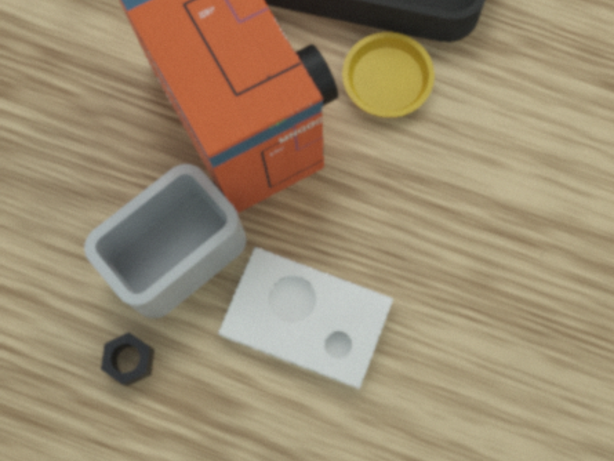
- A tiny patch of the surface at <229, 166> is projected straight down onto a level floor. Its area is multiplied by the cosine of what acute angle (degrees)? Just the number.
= 90
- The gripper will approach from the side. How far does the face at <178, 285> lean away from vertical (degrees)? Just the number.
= 1
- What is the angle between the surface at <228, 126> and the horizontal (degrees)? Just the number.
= 0
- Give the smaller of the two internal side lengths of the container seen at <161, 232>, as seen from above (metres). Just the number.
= 0.039
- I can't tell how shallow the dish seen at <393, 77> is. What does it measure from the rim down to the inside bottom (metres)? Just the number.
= 0.007
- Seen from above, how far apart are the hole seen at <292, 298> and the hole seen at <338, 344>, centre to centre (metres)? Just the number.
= 0.038
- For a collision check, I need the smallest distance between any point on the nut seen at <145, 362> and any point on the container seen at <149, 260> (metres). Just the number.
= 0.013
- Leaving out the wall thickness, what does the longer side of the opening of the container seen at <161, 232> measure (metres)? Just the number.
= 0.067
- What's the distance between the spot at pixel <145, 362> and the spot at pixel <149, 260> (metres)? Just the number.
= 0.062
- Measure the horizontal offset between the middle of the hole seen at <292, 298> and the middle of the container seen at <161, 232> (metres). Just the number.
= 0.076
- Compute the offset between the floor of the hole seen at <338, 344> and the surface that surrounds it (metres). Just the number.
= 0.008
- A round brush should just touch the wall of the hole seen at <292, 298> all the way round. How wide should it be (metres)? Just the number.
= 0.028
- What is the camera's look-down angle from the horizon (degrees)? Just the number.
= 74
